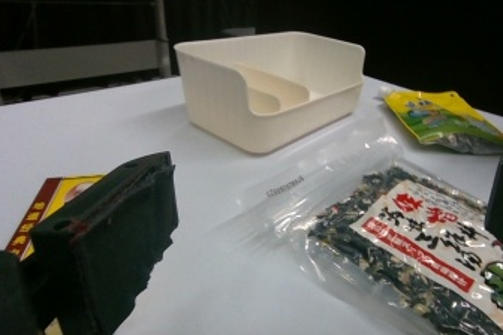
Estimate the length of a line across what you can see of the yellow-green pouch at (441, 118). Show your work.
Real size ≈ 15.3 cm
Edges: (386, 106), (500, 132)
Size in the image = √((500 - 386)² + (132 - 106)²) = 117 px
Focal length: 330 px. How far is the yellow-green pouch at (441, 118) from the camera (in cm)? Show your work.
Depth = focal length · real size / size in the image = 330 · 15.3 / 117 = 43.2 cm
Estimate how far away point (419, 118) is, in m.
0.433
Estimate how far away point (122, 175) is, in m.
0.072
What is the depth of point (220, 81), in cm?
32.0
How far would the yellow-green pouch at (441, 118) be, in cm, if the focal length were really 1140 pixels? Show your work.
Depth = focal length · real size / size in the image = 1140 · 15.3 / 117 = 149.1 cm
